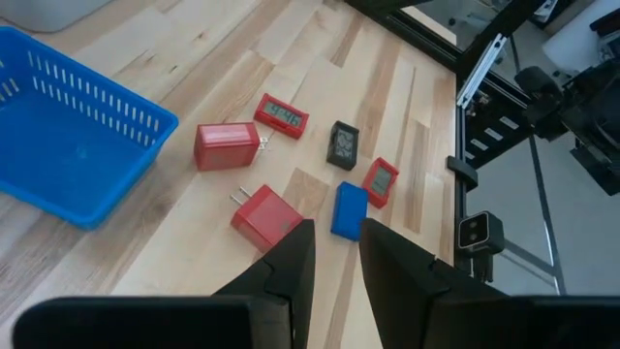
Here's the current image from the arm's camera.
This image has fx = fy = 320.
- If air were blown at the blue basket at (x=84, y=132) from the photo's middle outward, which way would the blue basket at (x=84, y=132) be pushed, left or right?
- Left.
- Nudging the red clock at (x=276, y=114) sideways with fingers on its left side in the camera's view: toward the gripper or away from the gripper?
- Toward the gripper.
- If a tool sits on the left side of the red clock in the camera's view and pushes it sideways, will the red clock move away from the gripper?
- No.
